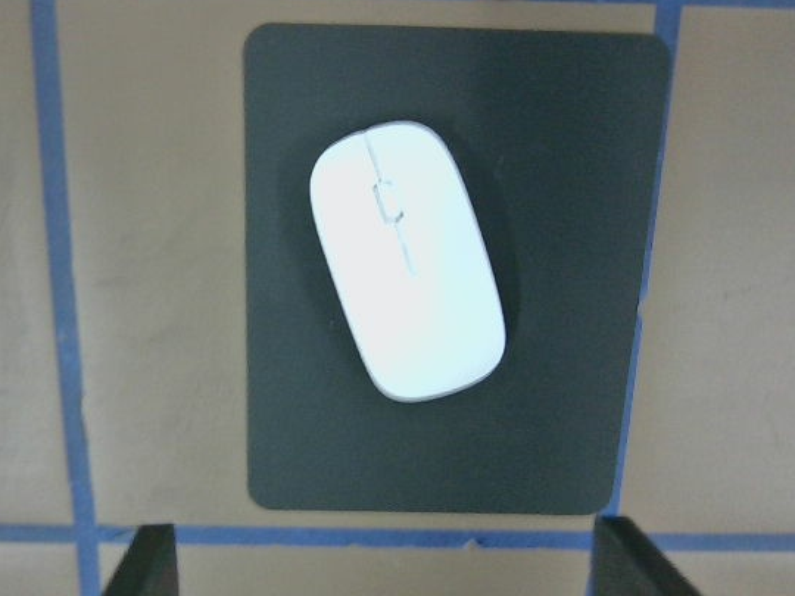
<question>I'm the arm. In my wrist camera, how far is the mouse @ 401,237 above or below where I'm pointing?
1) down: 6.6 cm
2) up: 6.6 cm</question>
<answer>2) up: 6.6 cm</answer>
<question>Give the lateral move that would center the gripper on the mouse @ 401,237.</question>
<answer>right: 1.4 cm</answer>
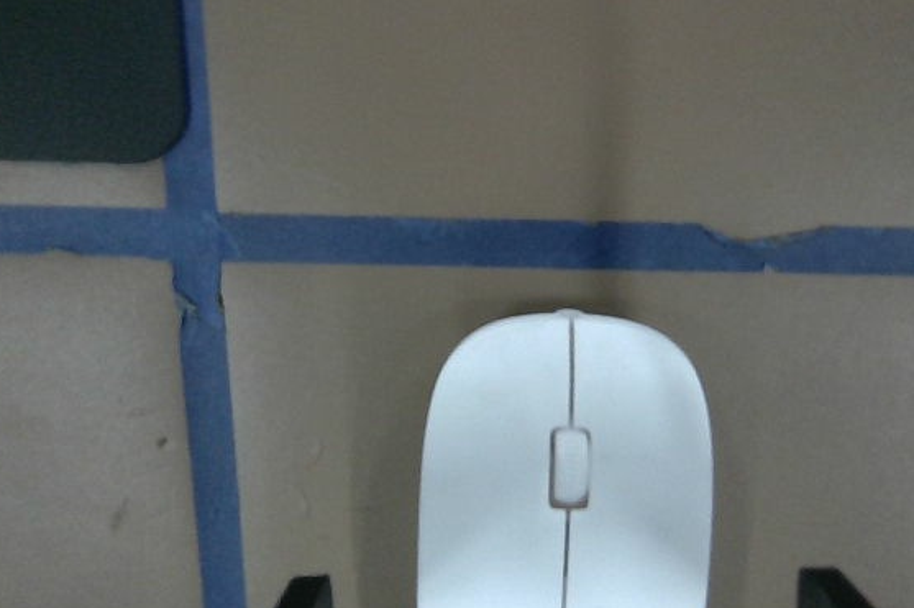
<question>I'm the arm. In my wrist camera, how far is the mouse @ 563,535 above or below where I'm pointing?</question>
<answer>up: 1.6 cm</answer>
